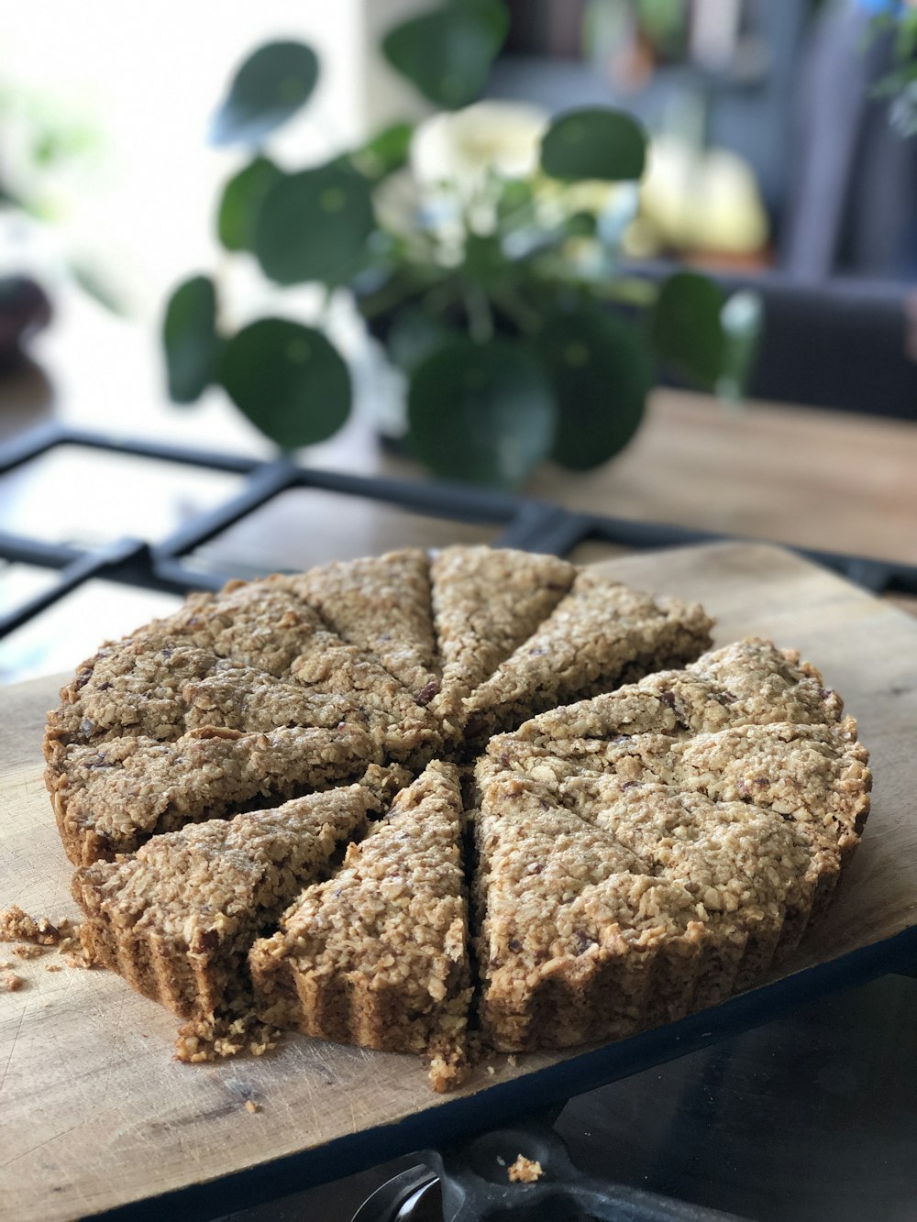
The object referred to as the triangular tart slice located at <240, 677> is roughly 12.5cm long.
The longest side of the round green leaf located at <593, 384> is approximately 7.7cm.
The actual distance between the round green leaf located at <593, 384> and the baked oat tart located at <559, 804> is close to 36.8cm.
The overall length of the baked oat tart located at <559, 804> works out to 26.6cm.
